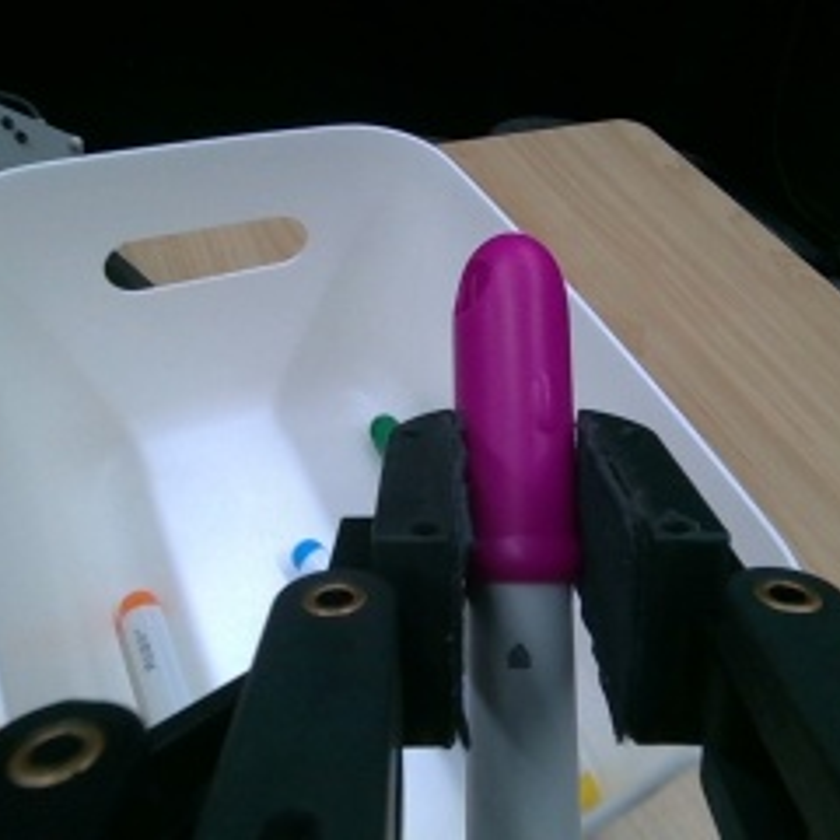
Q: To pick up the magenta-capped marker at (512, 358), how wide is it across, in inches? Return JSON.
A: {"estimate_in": 0.6}
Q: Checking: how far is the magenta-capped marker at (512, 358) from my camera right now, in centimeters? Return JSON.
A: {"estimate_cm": 10.3}
